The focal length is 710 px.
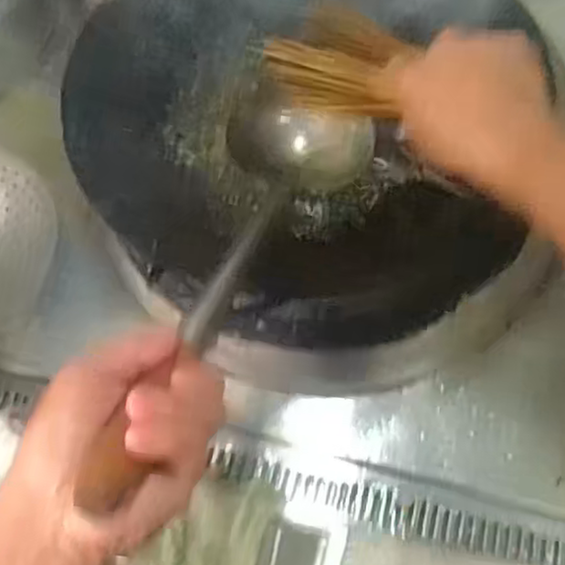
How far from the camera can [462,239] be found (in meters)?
0.670

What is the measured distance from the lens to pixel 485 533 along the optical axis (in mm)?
685

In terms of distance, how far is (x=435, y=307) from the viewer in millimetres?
693

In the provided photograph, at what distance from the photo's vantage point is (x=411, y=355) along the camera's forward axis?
75.4 centimetres

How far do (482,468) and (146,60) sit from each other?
1.732 ft

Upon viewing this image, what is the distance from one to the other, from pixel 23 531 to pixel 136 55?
1.668 ft

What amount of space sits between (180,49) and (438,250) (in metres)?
0.332

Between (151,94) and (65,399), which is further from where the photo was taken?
(151,94)

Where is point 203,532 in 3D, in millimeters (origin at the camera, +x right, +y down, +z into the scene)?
(-69, 217, 625)

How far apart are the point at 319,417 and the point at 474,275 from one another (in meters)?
0.220

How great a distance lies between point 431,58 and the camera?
0.475 metres

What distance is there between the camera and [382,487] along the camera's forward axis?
71.5cm

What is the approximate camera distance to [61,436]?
349mm

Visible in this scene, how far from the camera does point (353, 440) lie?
2.418 feet

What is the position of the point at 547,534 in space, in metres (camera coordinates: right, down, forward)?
(0.251, 0.238, 0.676)

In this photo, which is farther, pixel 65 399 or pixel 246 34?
pixel 246 34

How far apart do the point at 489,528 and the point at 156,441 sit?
45.9 cm

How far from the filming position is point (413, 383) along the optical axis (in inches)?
29.38

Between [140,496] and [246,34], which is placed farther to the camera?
[246,34]

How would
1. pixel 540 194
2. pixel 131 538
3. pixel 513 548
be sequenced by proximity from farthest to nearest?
pixel 513 548, pixel 540 194, pixel 131 538

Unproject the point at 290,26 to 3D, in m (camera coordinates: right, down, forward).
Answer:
(0.009, -0.273, 0.744)

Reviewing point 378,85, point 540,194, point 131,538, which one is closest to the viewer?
point 131,538

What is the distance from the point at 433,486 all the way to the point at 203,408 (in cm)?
40.8
